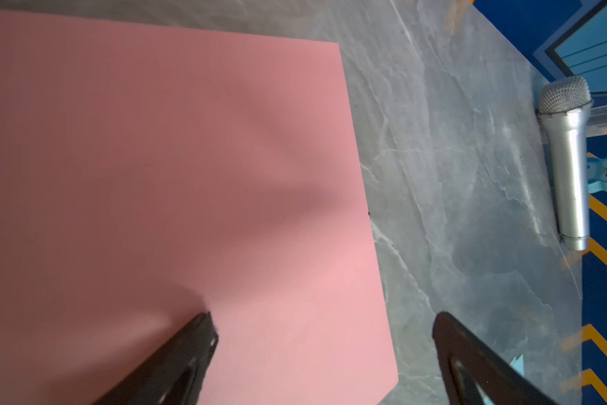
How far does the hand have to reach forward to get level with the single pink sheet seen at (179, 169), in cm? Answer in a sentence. Measured along the approach axis, the fingertips are short of the single pink sheet seen at (179, 169) by 2.5 cm.
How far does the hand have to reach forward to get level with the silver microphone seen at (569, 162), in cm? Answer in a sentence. Measured along the approach axis, the fingertips are short of the silver microphone seen at (569, 162) by 22.9 cm.
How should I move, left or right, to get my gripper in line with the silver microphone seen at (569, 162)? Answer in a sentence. Relative to the end effector, the silver microphone seen at (569, 162) falls on the right.
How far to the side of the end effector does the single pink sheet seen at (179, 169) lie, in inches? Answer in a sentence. The arm's lateral step to align the jaws with the single pink sheet seen at (179, 169) is 2.3 in to the left.
